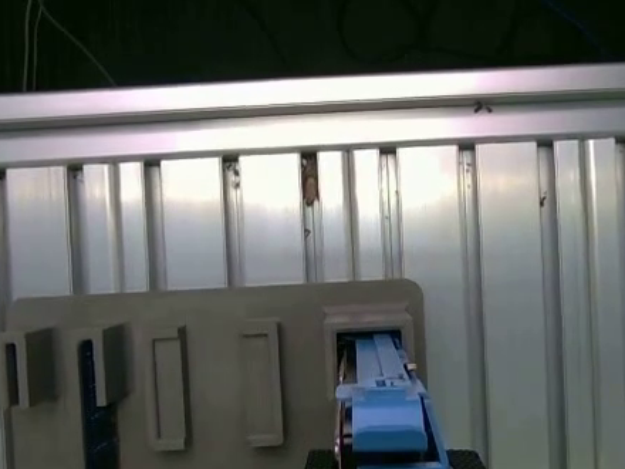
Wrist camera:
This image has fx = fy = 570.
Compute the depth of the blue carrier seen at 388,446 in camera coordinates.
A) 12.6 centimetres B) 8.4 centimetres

A)

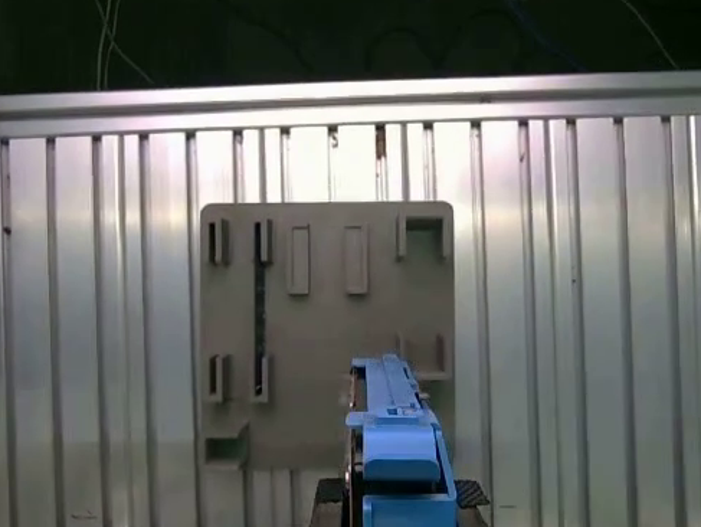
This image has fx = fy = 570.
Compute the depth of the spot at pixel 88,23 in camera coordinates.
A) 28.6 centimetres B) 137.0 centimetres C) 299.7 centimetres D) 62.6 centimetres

B)

